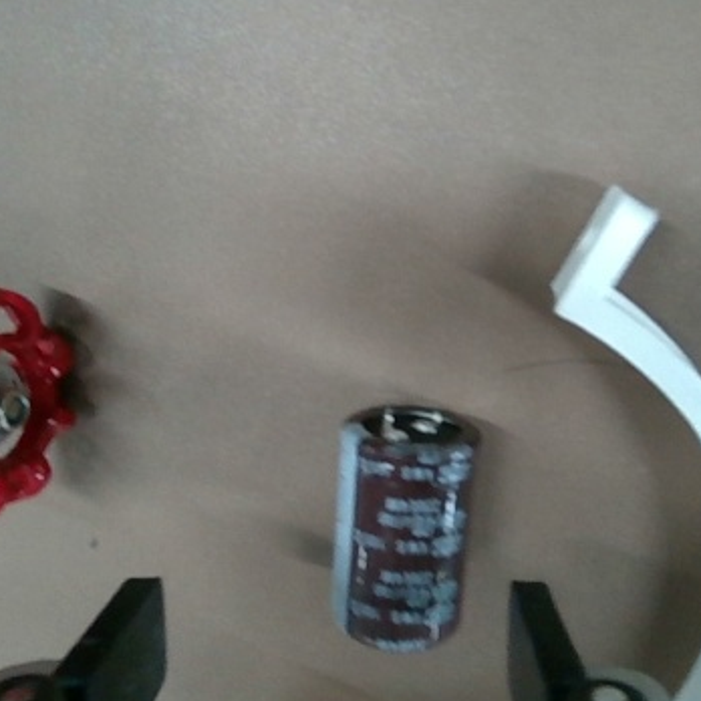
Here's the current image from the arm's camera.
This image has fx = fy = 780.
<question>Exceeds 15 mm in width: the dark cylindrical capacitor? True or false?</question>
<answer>True</answer>
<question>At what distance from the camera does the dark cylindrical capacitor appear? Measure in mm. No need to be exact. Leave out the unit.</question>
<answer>157</answer>
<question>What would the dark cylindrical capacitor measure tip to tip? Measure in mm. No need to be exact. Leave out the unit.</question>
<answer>53</answer>
